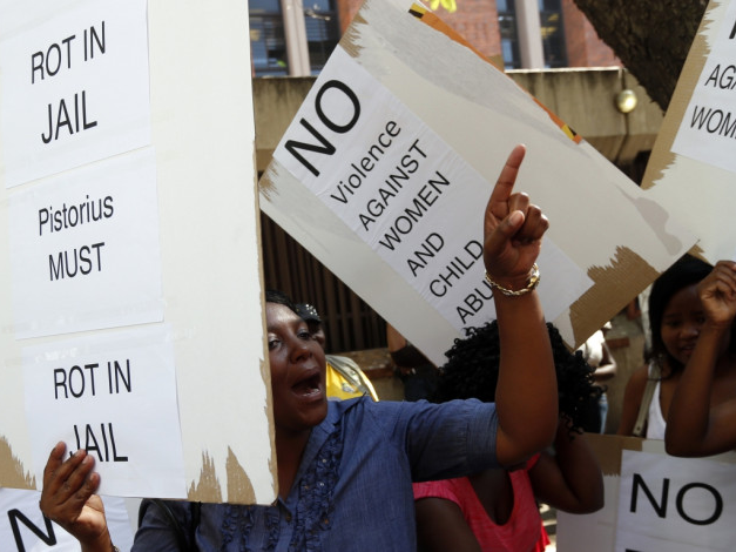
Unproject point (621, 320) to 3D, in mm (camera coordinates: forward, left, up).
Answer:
(7959, -2283, -396)

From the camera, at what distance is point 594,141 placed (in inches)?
305

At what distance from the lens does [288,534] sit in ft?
5.15

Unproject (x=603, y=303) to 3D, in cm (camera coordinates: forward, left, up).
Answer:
(216, -58, -7)

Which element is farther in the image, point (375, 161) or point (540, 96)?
point (540, 96)

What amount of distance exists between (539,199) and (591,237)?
0.16m

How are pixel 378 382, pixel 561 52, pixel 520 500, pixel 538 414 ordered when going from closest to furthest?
pixel 538 414
pixel 520 500
pixel 378 382
pixel 561 52

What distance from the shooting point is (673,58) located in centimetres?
299

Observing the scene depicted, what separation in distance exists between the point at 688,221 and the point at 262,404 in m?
1.30

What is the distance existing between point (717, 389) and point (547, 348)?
1180mm

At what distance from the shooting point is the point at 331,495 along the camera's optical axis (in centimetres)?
159

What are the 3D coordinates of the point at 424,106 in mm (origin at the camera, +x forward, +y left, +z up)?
(2200, -140, 423)

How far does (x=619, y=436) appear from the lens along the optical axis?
2.50 m

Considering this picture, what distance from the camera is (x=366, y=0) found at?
7.24 ft

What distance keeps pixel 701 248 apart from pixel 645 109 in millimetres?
6047

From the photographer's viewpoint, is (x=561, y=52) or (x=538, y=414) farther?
(x=561, y=52)

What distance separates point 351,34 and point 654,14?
128 cm

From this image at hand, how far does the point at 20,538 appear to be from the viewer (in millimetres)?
2447

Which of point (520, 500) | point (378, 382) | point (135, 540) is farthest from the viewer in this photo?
point (378, 382)

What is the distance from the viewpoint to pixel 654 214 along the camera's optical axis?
208 centimetres

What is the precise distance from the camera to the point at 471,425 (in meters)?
1.56

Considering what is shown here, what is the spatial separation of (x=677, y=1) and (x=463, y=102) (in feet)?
3.84

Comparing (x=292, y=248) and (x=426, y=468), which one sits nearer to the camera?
(x=426, y=468)
